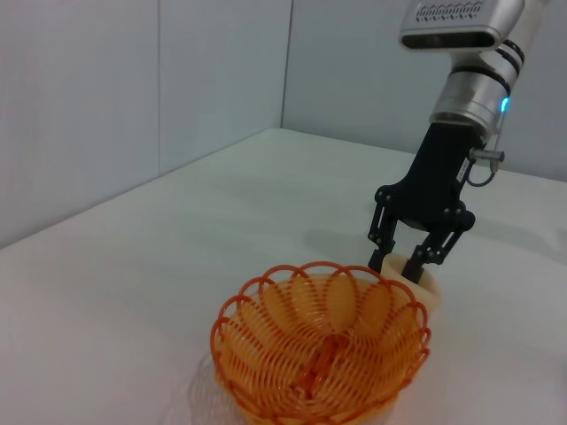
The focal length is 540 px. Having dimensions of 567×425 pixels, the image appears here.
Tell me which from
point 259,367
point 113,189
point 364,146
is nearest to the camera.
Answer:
point 259,367

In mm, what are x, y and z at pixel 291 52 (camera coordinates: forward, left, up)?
(913, -24, 274)

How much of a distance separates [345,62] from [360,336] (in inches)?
23.70

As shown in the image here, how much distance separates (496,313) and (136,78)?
428 mm

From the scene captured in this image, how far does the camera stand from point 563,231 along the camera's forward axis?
0.640 meters

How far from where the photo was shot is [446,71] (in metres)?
0.825

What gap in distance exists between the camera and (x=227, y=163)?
75.7 cm

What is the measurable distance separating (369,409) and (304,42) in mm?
725

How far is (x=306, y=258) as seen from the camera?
51.6 centimetres

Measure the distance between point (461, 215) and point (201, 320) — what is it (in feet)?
0.697

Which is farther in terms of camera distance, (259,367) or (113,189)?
(113,189)

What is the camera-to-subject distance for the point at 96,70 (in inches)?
20.84

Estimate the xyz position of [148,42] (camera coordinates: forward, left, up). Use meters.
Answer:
(0.588, 0.140, 0.186)

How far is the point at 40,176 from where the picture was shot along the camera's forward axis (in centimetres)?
50.5

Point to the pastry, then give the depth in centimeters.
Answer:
(431, 296), 42.6 centimeters

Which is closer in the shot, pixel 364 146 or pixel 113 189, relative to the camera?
pixel 113 189

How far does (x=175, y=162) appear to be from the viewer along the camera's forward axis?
0.703m

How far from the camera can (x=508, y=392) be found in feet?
1.200
